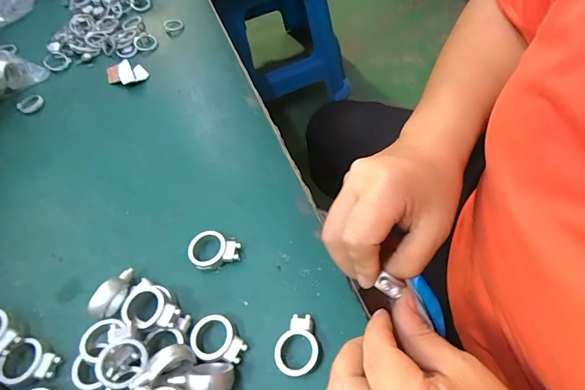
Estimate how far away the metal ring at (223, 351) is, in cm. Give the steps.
Edge pixels: (189, 344), (246, 344)
Physical size ≈ 3.6 cm
Apparent size = 246 − 189 = 57 px
Focal length ≈ 390 px
Distance from the camera = focal length × physical size / apparent size = 390 × 3.6 / 57 = 24.6 cm
